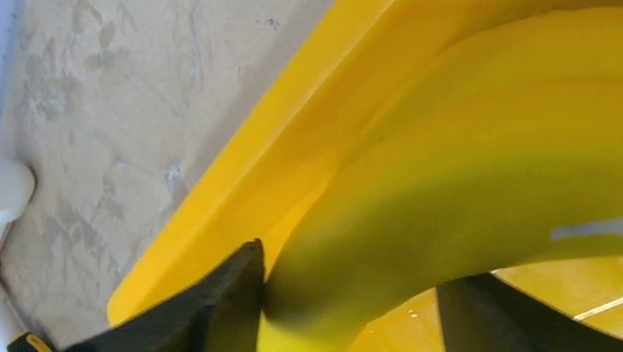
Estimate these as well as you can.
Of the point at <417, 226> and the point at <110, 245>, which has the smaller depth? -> Should be the point at <417, 226>.
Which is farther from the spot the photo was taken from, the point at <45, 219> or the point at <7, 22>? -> I'd go with the point at <45, 219>.
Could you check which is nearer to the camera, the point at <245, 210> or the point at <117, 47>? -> The point at <245, 210>.
